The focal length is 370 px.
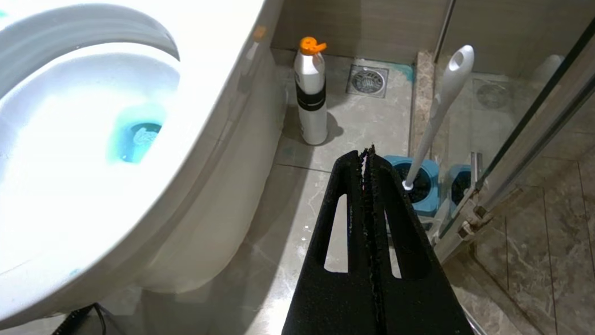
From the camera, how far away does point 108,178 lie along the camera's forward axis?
0.583 meters

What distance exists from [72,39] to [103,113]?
114 millimetres

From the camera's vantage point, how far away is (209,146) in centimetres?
43.7

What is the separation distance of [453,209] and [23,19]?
62.3cm

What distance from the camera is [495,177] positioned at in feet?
1.193

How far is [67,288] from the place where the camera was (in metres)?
0.327

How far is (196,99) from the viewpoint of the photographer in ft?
1.390

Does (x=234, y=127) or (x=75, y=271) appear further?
(x=234, y=127)

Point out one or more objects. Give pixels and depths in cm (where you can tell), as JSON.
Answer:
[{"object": "toilet brush", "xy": [441, 105], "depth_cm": 42.1}, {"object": "glass partition", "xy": [564, 91]}]

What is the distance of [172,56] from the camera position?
0.538 metres

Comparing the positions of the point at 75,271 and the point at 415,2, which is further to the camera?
the point at 415,2

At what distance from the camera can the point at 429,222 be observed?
0.593 meters

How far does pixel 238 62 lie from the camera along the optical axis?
1.491 ft

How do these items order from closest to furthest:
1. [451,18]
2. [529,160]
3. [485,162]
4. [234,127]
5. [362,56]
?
1. [529,160]
2. [485,162]
3. [234,127]
4. [451,18]
5. [362,56]

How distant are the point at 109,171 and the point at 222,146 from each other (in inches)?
8.76

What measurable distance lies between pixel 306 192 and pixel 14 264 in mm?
502

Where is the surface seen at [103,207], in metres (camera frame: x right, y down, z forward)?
(-0.182, 0.038, 0.360)

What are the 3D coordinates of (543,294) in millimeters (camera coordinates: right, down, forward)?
(452, 233, 631)
